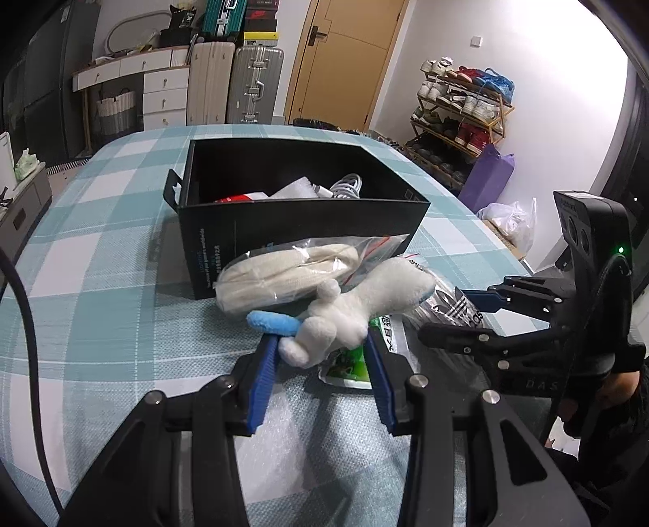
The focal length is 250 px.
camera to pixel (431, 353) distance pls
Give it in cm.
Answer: Maybe 17.0 cm.
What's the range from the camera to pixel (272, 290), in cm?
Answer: Its depth is about 12.7 cm.
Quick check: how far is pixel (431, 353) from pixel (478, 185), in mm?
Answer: I get 1400 mm.
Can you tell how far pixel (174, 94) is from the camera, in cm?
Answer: It's 118.6 cm away.
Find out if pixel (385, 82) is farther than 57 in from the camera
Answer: yes
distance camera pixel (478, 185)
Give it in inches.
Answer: It's about 46.2 in away.
